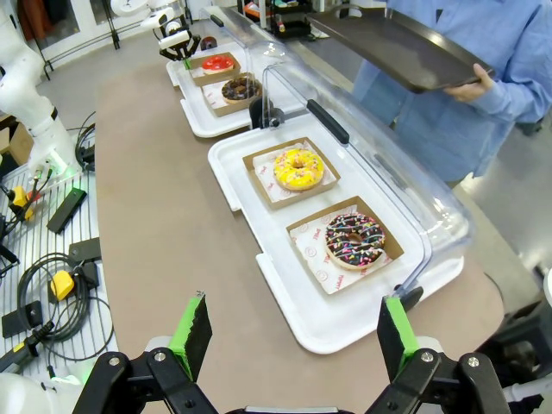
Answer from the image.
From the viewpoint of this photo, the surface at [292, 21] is 2661 mm away.
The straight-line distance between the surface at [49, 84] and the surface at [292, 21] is 2794 mm.
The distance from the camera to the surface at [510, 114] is 437 mm.
